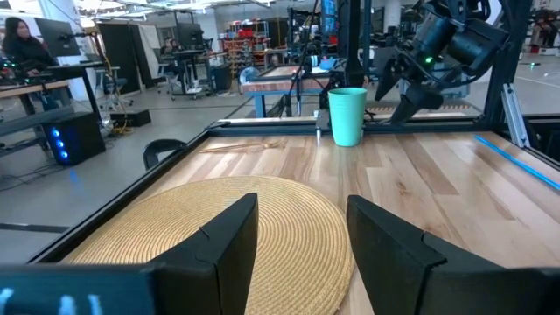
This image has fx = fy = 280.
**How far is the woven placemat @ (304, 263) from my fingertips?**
That's about 237 mm.

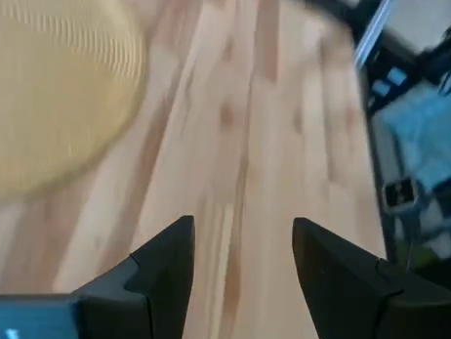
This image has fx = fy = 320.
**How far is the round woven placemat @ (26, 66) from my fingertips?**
That's about 265 mm.

